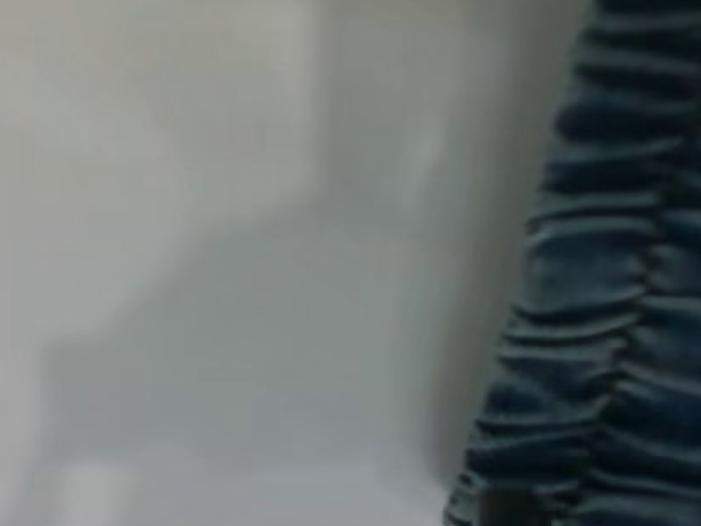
### Compute the depth of the spot at pixel <642, 223> in camera coordinates. (in millimeters) Roughly is fine.
150 mm.

### How far is the spot at pixel <165, 196> from me, looking through this camera? (in millimeters) Roughly is fine.
166 mm.

### What depth does the camera see the spot at pixel <637, 385> at? (in millimeters) Roughly is fine.
154 mm.

### depth of the spot at pixel <75, 193>
(in millimeters) Roughly is fine.
165 mm.

### depth from camera for the spot at pixel <118, 327>
(in millimeters) Roughly is fine.
170 mm.

### Camera distance of the spot at pixel <502, 177>? (in millimeters) Roughly is fine.
165 mm.

